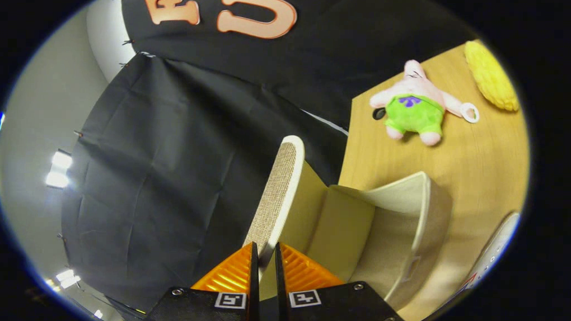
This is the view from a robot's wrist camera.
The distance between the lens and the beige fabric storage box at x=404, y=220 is 0.322 meters.
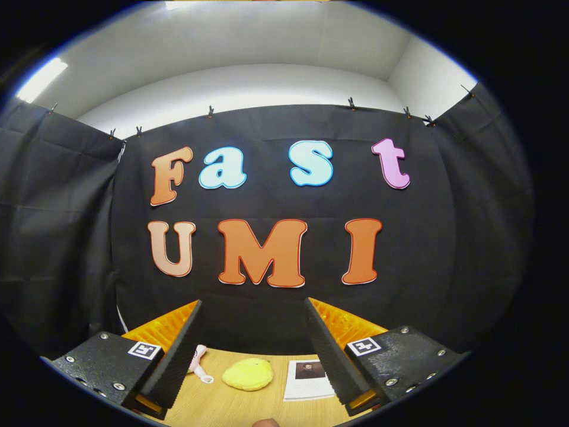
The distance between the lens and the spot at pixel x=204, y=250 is 0.861 meters.
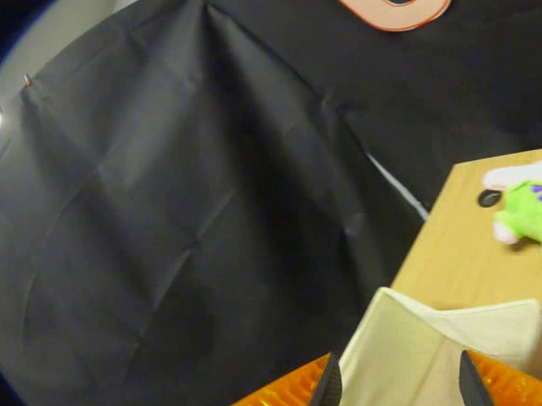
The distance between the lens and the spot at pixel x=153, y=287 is 0.812 meters.
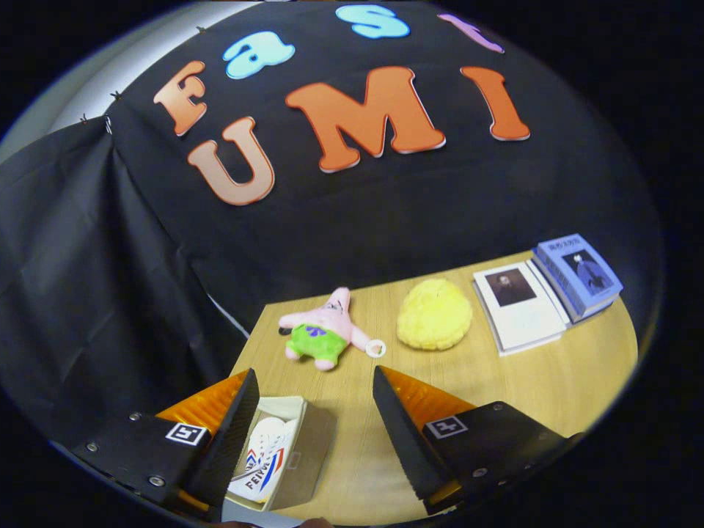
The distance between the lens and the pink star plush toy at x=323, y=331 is 0.576 meters.
